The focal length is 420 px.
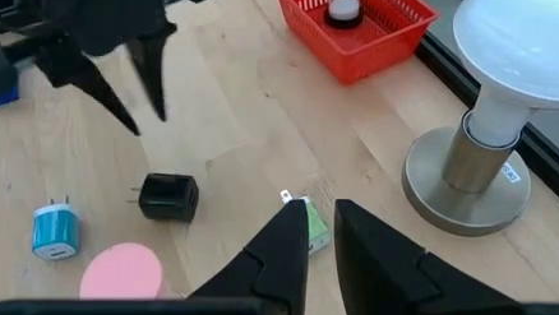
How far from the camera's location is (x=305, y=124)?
397 millimetres

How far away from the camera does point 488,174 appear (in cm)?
30.2

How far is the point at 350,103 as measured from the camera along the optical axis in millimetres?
409

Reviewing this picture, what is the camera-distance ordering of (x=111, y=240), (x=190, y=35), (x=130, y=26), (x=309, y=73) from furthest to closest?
1. (x=190, y=35)
2. (x=309, y=73)
3. (x=111, y=240)
4. (x=130, y=26)

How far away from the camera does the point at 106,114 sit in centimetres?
42.2

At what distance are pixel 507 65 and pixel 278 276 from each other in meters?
0.187

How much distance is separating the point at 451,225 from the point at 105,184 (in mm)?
294

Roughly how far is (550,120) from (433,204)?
1357 mm

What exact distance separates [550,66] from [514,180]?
0.155 metres

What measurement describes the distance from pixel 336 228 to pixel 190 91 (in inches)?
14.12

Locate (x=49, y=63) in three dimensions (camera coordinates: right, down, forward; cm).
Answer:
(-14.2, -5.8, 25.2)

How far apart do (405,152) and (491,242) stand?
102mm

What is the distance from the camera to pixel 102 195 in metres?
0.365

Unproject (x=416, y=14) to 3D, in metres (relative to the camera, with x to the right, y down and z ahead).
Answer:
(0.138, -0.144, 0.412)

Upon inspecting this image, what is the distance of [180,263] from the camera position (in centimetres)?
32.5

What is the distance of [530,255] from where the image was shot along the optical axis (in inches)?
12.19

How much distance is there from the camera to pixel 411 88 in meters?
0.415

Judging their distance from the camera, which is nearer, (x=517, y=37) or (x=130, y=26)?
(x=517, y=37)

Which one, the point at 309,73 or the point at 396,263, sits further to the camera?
the point at 309,73

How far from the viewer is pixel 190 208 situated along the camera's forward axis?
0.336 meters

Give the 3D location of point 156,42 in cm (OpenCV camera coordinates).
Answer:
(-8.5, -7.9, 28.2)

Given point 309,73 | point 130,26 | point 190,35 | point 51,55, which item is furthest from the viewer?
point 190,35

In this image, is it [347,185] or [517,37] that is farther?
[347,185]
